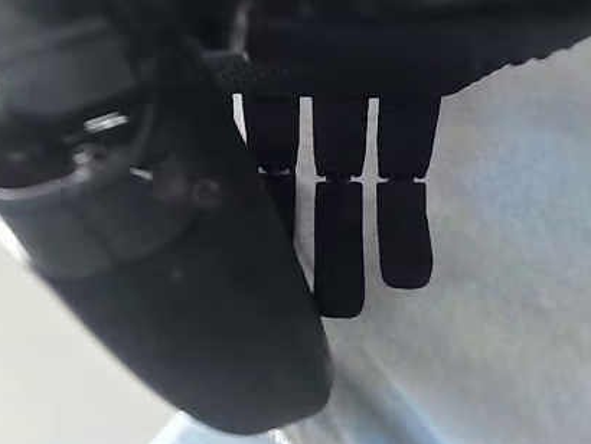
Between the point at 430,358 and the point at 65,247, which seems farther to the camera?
the point at 430,358

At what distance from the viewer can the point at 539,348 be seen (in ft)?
0.385

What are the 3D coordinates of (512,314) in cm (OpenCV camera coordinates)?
(6.3, 2.7, 12.3)

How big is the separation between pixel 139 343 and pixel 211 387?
1.5 cm

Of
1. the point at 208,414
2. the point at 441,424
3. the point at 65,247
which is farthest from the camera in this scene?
the point at 441,424

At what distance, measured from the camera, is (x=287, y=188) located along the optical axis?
0.375ft

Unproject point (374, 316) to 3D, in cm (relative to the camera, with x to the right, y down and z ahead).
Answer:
(2.3, 2.8, 12.5)

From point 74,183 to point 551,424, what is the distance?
0.122 m

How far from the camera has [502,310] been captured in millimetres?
124

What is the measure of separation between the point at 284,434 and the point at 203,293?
0.205ft

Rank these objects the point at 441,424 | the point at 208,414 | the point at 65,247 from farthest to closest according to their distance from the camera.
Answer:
1. the point at 441,424
2. the point at 208,414
3. the point at 65,247

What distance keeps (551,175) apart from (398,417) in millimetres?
83

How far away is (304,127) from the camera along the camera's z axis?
12.3 cm

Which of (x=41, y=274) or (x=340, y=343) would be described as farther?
(x=340, y=343)

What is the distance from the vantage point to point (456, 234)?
0.136 meters

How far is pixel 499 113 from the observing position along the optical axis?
0.136 meters

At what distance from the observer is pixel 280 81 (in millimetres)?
64

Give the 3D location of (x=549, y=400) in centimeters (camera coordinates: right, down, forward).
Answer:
(6.7, 4.7, 11.1)

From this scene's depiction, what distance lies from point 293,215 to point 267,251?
5.3 cm

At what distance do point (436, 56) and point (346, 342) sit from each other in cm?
8.3

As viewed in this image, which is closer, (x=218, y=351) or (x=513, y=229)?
(x=218, y=351)

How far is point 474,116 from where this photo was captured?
0.140 metres

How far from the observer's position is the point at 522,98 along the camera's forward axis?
0.133m
